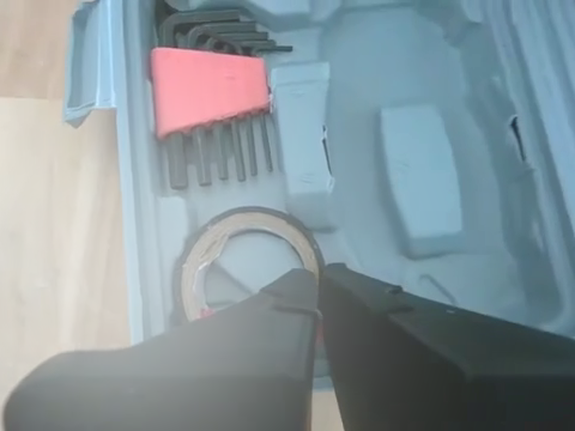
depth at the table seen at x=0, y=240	4.7in.
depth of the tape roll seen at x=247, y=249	4.2in.
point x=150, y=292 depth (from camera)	3.8in.
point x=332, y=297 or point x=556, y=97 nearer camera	Point x=332, y=297.
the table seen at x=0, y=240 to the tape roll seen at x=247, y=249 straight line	3.2in.
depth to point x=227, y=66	4.6in.
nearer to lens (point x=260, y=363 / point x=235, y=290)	Point x=260, y=363.
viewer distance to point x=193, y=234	4.2in.
